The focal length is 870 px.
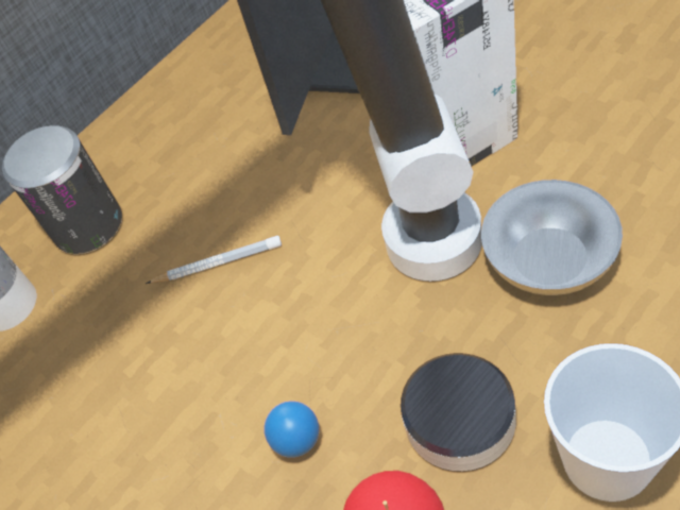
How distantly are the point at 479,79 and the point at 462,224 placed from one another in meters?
0.12

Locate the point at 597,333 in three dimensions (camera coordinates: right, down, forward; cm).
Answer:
(20.5, 6.2, 69.7)

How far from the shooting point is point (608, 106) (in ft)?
2.73

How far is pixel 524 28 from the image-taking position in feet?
3.01

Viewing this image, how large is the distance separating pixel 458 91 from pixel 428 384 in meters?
0.25

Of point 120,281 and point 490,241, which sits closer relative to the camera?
point 490,241

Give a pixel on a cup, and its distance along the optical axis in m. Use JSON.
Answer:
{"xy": [615, 419], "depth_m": 0.645}

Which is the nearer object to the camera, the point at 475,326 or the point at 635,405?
the point at 635,405

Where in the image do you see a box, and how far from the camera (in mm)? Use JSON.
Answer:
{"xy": [471, 67], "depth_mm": 726}

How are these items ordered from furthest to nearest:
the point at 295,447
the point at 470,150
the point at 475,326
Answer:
the point at 470,150
the point at 475,326
the point at 295,447

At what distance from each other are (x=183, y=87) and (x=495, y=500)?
56.8 centimetres

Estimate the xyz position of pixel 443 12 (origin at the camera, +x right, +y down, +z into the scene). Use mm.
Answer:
(79, -186, 667)

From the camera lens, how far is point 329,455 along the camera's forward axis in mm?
677

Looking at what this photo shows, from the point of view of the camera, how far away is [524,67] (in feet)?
2.90

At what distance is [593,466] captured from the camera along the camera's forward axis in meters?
0.55

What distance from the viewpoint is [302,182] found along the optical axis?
84.8 cm

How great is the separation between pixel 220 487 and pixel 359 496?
14.0 cm

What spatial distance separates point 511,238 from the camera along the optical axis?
755 mm

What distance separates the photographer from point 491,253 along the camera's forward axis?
0.73 metres

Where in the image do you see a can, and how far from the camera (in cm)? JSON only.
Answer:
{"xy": [63, 189], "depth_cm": 77.3}
